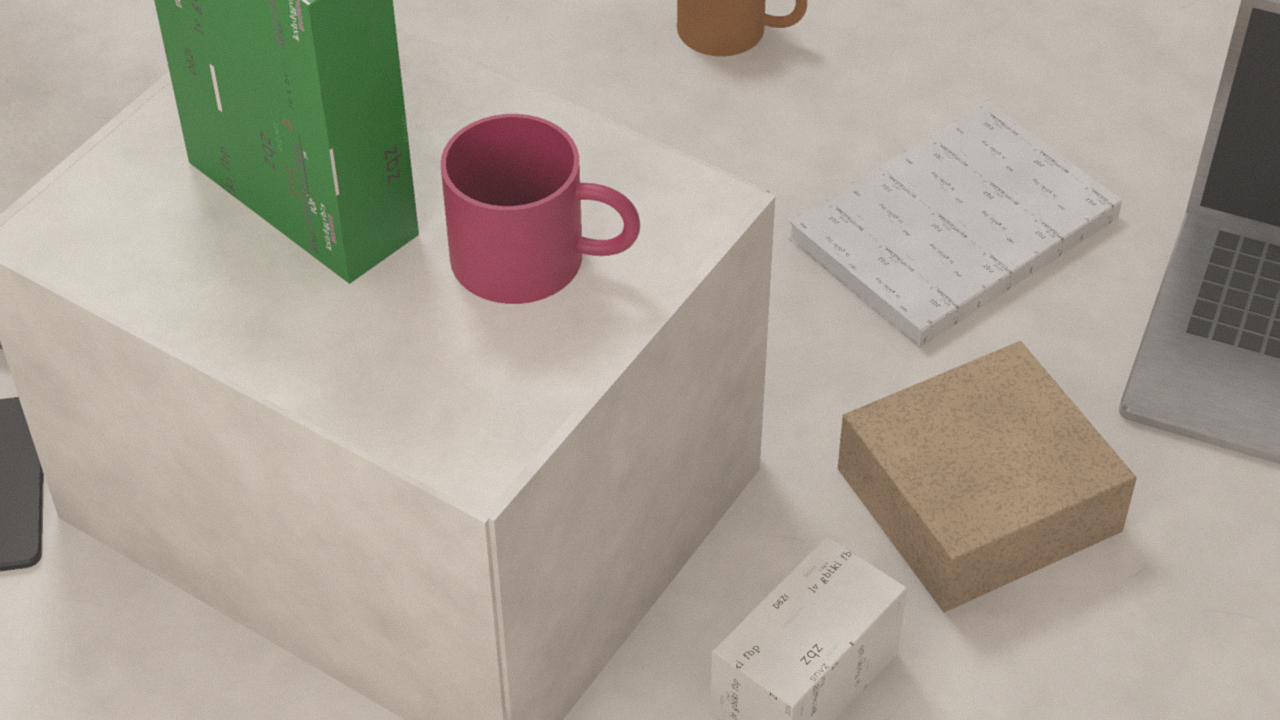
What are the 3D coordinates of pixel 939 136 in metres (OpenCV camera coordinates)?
(0.235, -0.175, 1.772)

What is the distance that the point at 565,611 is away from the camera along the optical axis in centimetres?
136.6

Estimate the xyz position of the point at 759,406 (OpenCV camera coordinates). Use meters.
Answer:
(0.080, 0.031, 1.520)

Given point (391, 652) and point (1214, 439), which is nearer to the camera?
point (391, 652)

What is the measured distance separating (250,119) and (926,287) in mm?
576

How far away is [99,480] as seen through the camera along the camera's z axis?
147.1 centimetres

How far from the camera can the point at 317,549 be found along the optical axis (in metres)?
1.354

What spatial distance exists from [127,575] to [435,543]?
349 millimetres

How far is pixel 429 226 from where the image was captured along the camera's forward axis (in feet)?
4.468

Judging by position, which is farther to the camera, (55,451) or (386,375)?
(55,451)

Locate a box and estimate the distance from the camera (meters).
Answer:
(984, 474), 1.497 meters

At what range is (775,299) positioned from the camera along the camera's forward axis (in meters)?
1.685

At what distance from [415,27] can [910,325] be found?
520 mm

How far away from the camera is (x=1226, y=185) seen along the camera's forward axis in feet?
5.573

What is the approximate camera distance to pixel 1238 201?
1.703m

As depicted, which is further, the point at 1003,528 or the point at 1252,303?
the point at 1252,303

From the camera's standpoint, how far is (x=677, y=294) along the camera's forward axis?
132.4cm

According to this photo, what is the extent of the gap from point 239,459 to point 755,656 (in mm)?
335
